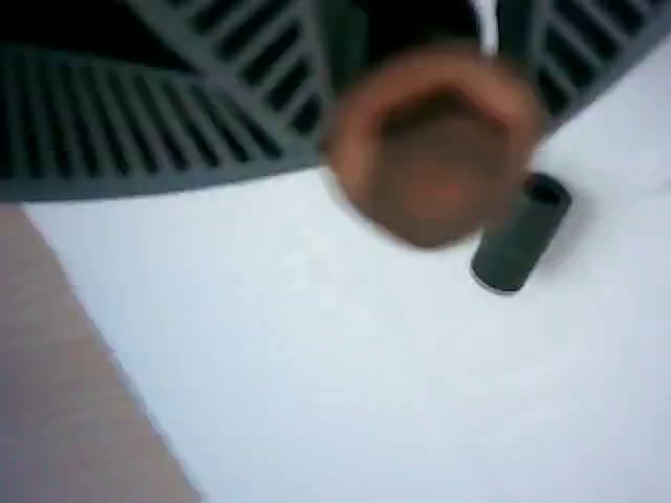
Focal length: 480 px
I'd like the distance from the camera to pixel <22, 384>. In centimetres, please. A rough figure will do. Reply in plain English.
The camera sees pixel <22, 384> at a depth of 21 cm.
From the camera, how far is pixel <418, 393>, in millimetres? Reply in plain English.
Pixel <418, 393> has a depth from the camera of 283 mm.
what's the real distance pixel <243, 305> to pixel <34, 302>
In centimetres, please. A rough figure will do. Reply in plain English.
Pixel <243, 305> and pixel <34, 302> sit about 10 cm from each other.
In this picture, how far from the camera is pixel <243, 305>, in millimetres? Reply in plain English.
Pixel <243, 305> has a depth from the camera of 260 mm.
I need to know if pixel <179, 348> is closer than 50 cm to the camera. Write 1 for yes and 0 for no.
1
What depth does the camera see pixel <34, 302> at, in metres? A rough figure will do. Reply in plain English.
Looking through the camera, pixel <34, 302> is about 0.22 m away.
